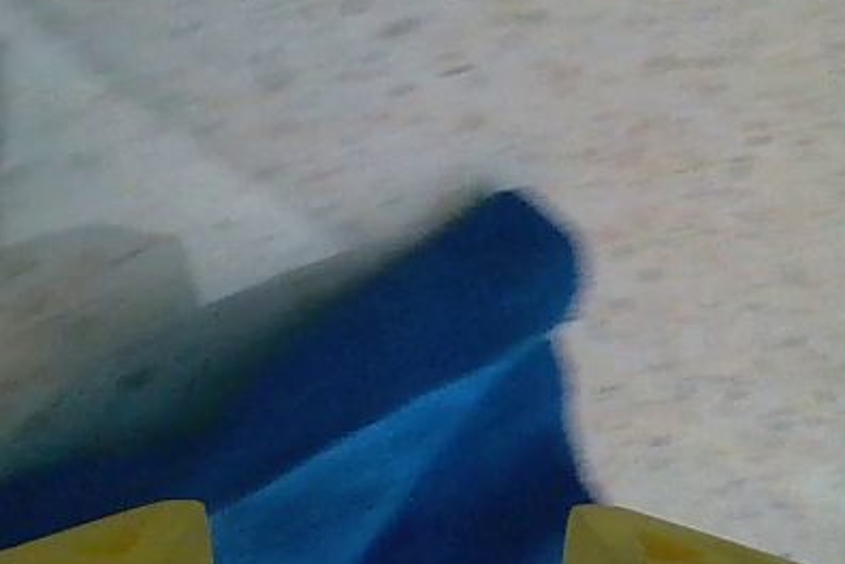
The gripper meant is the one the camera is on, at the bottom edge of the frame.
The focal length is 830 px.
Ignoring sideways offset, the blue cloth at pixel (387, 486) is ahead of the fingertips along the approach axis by 4.0 cm.
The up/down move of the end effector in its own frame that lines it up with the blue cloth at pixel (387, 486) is 2.9 cm down.
